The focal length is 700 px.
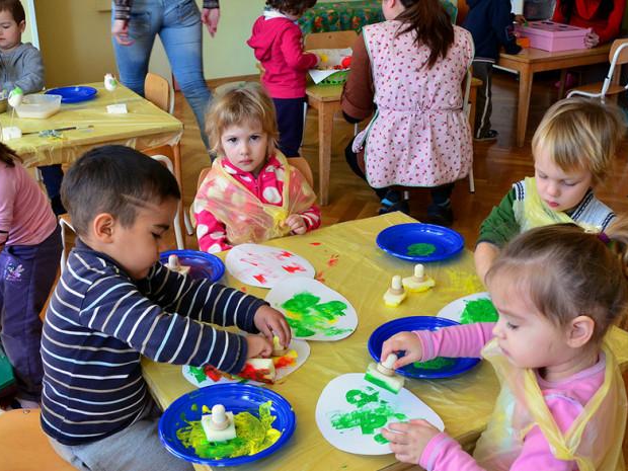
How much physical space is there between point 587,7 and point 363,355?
557 centimetres

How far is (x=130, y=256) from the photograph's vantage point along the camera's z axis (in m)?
1.36

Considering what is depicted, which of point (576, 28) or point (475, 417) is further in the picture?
point (576, 28)

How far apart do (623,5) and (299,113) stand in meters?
3.20

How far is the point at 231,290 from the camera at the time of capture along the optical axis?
1.54m

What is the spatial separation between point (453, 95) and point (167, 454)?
2.55 metres

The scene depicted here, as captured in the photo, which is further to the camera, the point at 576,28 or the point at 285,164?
the point at 576,28

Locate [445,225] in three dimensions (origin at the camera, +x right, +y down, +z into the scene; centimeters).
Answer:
(71, -5, 381)

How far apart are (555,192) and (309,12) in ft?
16.3

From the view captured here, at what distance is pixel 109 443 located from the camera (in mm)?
1416

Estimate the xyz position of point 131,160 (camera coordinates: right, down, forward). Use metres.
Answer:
(-0.36, -0.15, 1.37)

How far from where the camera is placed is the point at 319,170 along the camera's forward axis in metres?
4.25

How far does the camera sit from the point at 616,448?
1170mm

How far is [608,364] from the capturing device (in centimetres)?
113

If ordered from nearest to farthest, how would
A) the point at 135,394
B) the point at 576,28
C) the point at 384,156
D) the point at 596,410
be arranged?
the point at 596,410
the point at 135,394
the point at 384,156
the point at 576,28

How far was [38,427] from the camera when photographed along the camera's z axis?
5.18ft

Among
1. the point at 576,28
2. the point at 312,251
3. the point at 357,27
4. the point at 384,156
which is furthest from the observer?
the point at 357,27

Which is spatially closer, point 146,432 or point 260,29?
point 146,432

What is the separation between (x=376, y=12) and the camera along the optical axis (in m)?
6.58

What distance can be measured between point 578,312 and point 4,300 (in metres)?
1.82

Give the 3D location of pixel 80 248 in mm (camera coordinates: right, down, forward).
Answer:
(-461, 26, 1362)

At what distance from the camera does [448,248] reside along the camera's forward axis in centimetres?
187

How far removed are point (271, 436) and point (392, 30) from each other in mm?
2564
